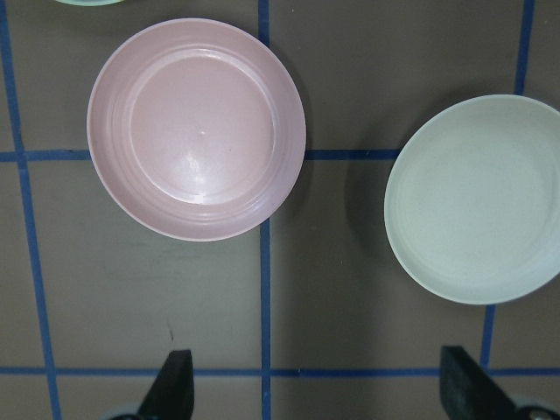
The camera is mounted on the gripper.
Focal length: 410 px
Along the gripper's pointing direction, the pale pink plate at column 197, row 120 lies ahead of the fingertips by 246 millimeters.
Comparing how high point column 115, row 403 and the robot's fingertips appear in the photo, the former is lower.
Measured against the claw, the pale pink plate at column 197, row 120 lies left.
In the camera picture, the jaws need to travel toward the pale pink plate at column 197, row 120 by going up.
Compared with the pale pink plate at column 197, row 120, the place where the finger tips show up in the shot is lower.
